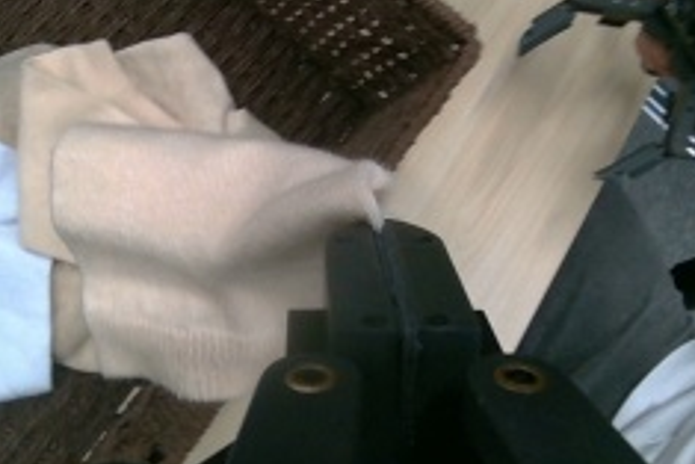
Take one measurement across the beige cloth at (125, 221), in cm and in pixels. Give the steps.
Actual size ≈ 15.2 cm
Edges: (54, 327), (221, 80)
Size in the image = sqrt((221 - 54)^2 + (327 - 80)^2) = 298 px
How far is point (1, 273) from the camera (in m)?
0.306
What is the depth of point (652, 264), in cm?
55.0
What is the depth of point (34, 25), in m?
0.343
